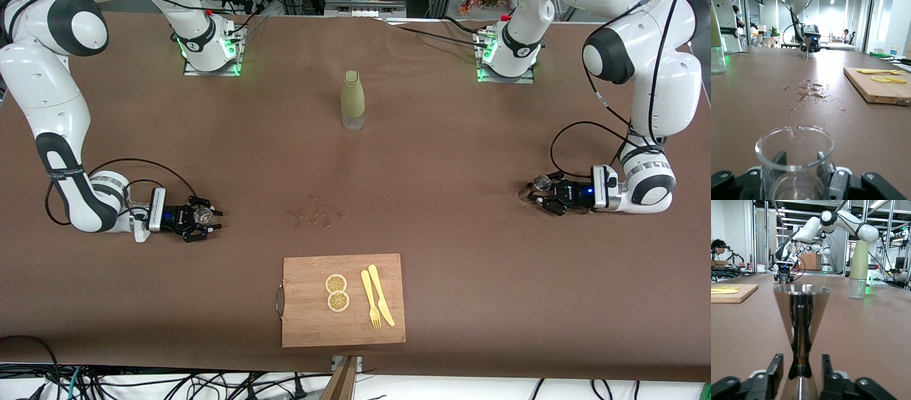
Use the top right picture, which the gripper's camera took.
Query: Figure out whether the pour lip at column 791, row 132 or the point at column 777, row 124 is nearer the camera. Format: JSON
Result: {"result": "pour lip at column 791, row 132"}
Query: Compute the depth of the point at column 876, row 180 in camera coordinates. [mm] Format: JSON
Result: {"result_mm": 100}
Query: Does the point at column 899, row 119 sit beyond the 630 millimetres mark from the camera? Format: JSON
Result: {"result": false}
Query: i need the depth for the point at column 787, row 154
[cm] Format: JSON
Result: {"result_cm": 13.8}
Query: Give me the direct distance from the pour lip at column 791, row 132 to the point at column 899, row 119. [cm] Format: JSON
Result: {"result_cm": 20.6}
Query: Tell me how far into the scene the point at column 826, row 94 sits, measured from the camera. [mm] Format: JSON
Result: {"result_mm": 374}
